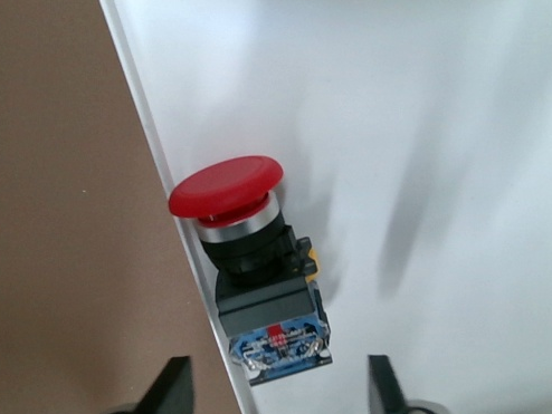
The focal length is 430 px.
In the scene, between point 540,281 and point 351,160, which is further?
point 540,281

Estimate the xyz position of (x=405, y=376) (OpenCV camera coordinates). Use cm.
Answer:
(7.0, 9.3, 22.9)

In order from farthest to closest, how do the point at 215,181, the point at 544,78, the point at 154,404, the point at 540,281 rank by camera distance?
1. the point at 540,281
2. the point at 544,78
3. the point at 215,181
4. the point at 154,404

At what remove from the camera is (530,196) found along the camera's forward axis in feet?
0.628

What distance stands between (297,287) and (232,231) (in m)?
0.031

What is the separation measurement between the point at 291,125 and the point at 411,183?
0.059 meters

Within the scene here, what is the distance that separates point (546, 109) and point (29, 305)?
37.1 cm

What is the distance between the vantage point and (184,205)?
0.479 feet

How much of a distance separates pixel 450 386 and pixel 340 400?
6.3 centimetres

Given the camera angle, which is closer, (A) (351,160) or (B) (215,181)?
(B) (215,181)

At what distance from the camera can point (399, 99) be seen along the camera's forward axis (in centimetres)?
17.2

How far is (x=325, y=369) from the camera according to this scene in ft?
0.724

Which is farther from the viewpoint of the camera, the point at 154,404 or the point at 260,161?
the point at 260,161

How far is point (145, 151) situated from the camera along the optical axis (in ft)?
1.013

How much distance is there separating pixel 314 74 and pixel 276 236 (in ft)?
0.210

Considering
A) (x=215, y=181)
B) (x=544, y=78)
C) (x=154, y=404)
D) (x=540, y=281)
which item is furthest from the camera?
(x=540, y=281)

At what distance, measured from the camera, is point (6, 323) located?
0.353 meters

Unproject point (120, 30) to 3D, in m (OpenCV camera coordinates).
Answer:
(-0.055, -0.063, 0.158)

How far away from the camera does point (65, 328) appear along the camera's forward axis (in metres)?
0.355

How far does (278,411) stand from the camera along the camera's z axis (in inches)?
9.07

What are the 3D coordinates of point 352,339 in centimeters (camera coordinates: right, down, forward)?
(3.9, 6.8, 21.6)

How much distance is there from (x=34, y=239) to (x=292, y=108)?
0.819ft

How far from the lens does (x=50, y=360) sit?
367 mm
